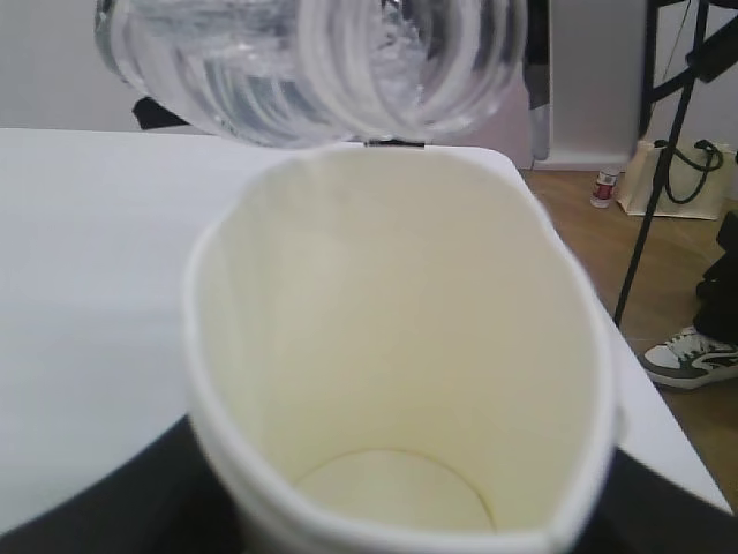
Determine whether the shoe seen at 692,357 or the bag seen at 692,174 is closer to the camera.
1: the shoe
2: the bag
1: the shoe

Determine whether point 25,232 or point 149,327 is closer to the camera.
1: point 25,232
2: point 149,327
2: point 149,327

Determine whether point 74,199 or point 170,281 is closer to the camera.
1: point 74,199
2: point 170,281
2: point 170,281

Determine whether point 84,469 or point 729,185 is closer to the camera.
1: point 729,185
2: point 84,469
2: point 84,469

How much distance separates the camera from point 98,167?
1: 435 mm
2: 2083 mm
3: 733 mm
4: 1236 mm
1: 435 mm

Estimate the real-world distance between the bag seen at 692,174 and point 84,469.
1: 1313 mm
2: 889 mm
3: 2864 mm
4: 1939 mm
4: 1939 mm

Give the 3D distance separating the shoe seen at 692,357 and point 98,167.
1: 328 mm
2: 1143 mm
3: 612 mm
2: 1143 mm

